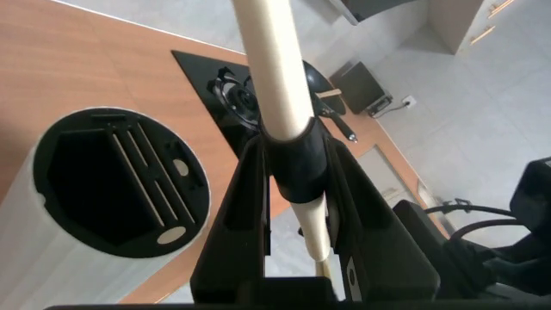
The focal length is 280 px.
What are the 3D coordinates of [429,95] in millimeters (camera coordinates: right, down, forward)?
(1008, -414, 1794)

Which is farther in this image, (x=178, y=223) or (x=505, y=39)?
(x=505, y=39)

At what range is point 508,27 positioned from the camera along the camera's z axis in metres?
1.539

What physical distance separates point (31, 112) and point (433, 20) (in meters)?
1.890

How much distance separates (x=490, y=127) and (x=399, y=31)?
31.59 inches

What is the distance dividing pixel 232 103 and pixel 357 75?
121.5cm

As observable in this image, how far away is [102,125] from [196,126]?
433 millimetres

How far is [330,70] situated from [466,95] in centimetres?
86.7

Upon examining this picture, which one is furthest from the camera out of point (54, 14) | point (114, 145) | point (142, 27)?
point (142, 27)

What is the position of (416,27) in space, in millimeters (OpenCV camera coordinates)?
(882, -817, 1706)

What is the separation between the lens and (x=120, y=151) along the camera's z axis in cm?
22.1

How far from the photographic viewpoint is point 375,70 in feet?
6.254

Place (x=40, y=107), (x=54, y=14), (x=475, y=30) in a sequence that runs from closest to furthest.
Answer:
(x=40, y=107)
(x=54, y=14)
(x=475, y=30)

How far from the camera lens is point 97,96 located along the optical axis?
0.486 metres

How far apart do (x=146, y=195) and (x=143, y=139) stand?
0.176ft

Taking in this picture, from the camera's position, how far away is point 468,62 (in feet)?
5.462

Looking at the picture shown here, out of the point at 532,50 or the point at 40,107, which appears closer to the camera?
the point at 40,107

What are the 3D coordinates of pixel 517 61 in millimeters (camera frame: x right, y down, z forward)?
(1387, -554, 1556)

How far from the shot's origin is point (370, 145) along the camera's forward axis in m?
1.580

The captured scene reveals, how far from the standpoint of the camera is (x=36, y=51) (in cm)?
44.2

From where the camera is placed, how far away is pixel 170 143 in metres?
0.261

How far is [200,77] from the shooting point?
77.8 cm
